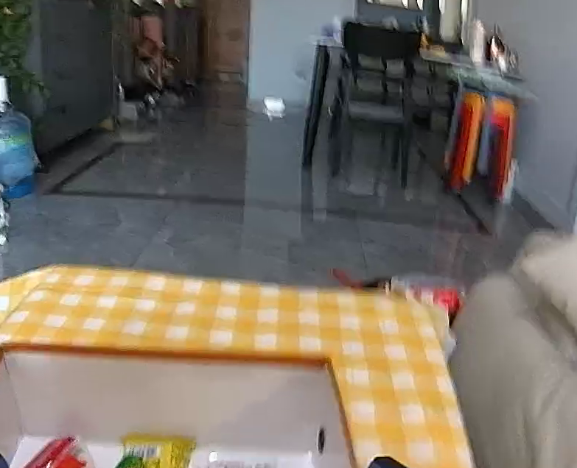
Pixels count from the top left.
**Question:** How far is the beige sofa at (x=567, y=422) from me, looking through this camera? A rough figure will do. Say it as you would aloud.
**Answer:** Two feet

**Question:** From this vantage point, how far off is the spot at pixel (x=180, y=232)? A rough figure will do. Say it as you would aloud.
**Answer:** Seven feet

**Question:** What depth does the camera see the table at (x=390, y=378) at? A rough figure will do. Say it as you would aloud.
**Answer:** Two feet

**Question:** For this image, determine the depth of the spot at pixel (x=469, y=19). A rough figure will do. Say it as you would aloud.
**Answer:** Thirteen feet

